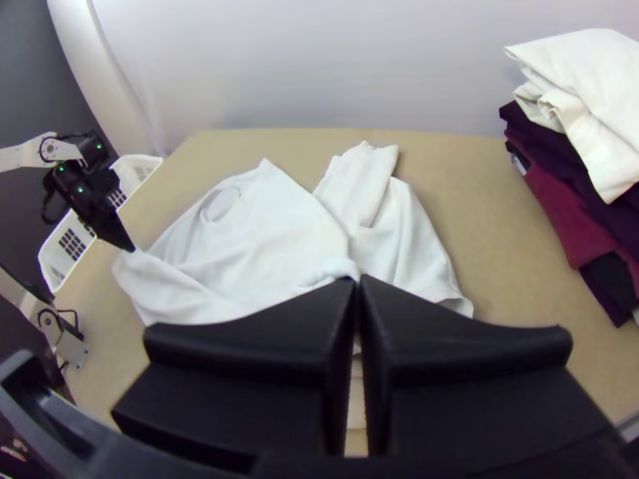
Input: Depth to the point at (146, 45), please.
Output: 28.9 in
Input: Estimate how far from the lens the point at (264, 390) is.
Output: 1.6 in
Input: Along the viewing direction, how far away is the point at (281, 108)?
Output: 28.7 in
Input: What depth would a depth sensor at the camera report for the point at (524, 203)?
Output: 13.9 in
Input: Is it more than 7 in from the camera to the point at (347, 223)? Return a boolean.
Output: true
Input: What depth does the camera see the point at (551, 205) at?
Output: 11.1 in
